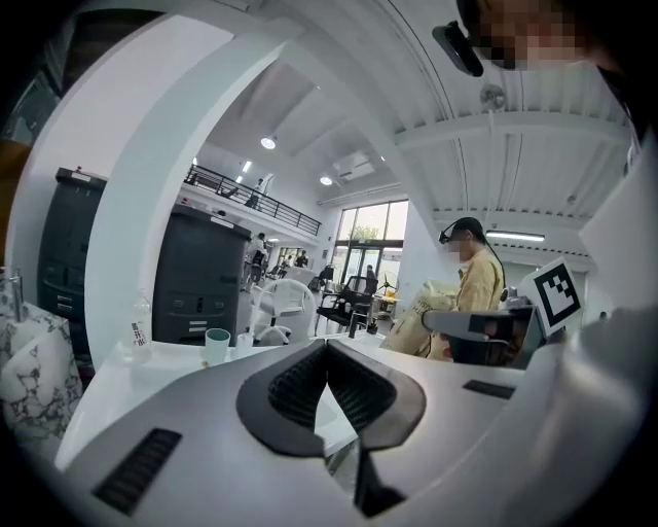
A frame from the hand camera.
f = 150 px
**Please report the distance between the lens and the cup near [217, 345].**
1.3 ft.

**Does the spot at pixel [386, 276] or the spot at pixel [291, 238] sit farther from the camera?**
The spot at pixel [291, 238].

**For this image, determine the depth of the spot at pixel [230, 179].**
16.5 ft.

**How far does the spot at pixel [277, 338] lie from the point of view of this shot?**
5.6 ft.

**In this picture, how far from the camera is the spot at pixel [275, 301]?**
4.8 ft.

